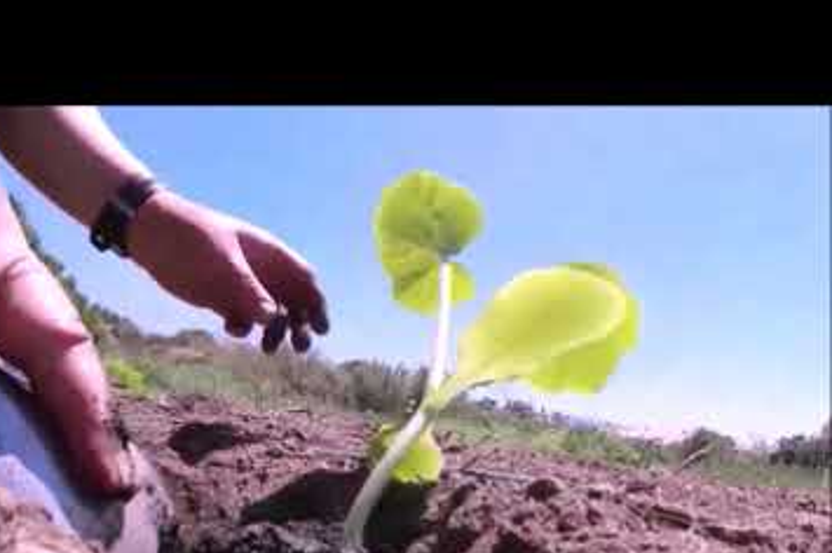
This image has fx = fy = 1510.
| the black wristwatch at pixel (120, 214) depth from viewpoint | 1.07 meters |
